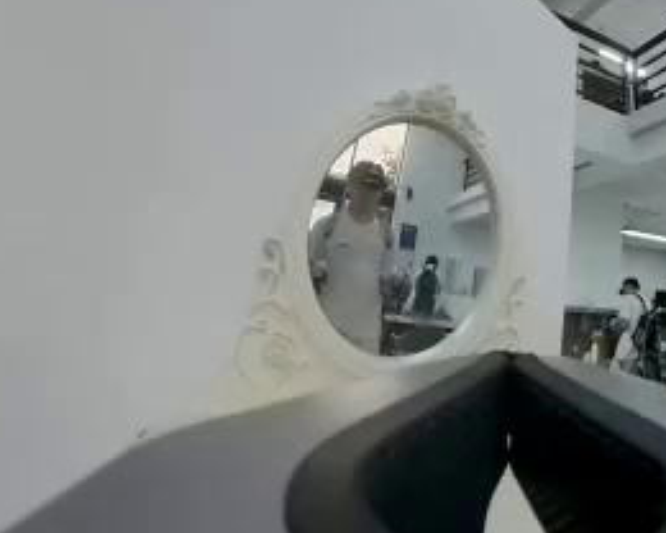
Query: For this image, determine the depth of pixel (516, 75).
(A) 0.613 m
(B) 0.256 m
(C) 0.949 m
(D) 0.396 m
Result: C
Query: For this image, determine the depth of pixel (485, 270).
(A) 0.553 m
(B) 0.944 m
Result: B
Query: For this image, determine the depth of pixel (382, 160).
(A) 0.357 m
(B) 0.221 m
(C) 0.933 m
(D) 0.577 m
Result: C
